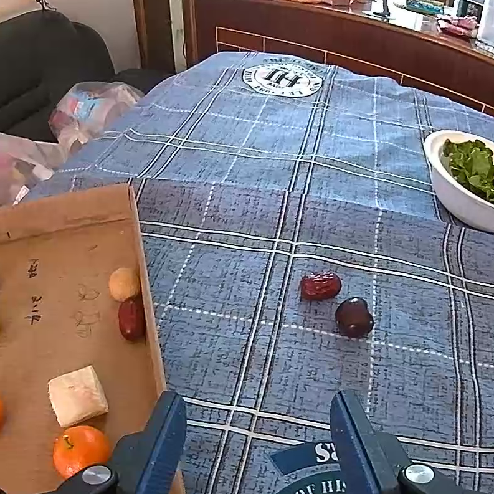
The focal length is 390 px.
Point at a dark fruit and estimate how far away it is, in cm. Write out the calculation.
Pixel: (354, 318)
Edges: (344, 300), (362, 336)
Size in pixels = √((362 - 344)² + (336 - 300)²) = 40 px
Real size ≈ 2.9 cm
Distance from the camera = focal length · real size / size in pixels = 390 · 2.9 / 40 = 28.3 cm
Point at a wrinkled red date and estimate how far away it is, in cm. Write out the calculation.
Pixel: (315, 285)
Edges: (300, 289), (341, 283)
Size in pixels = √((341 - 300)² + (289 - 283)²) = 41 px
Real size ≈ 3.2 cm
Distance from the camera = focal length · real size / size in pixels = 390 · 3.2 / 41 = 30.4 cm
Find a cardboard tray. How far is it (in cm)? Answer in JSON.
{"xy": [52, 251], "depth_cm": 30.8}
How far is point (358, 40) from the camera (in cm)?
70.2
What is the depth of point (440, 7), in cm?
131.4
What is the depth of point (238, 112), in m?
0.47
